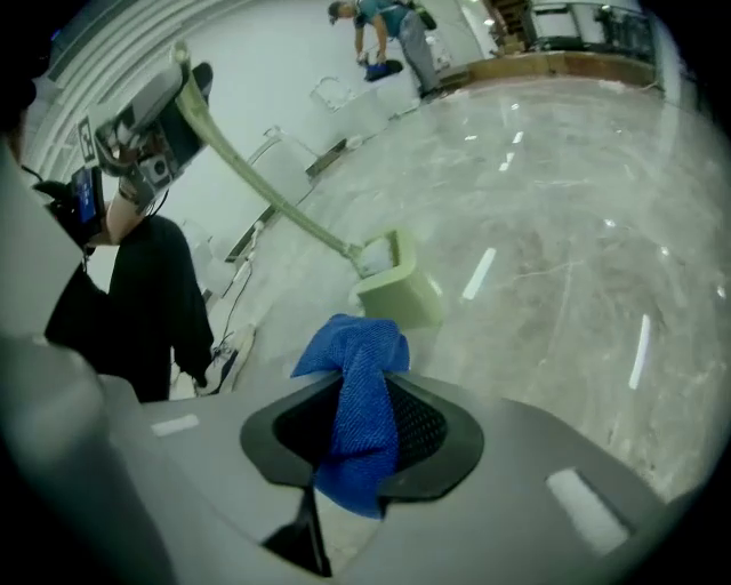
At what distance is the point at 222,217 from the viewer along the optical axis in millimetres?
1358

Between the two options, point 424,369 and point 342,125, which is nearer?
point 424,369

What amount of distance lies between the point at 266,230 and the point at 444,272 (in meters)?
1.513

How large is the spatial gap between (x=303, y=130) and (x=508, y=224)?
225.2cm

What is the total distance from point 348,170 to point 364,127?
792mm

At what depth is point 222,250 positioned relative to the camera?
146.8 centimetres

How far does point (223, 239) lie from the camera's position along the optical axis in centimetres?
144.0

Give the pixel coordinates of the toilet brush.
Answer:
(396,287)

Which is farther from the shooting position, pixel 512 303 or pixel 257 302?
pixel 257 302

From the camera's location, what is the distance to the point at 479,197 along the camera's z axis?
0.874 feet

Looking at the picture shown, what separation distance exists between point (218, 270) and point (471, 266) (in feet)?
4.905

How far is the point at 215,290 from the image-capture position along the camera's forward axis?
1.035m

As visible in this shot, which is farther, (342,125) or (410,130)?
(342,125)

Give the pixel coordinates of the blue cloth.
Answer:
(364, 383)

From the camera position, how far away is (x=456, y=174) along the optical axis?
1.109 ft

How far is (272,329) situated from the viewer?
41.1cm

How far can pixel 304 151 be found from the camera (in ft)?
5.172

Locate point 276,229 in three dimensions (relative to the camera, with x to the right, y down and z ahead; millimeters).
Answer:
(-610, -383, 1068)

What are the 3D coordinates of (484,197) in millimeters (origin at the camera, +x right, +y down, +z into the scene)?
(215, -161, 259)
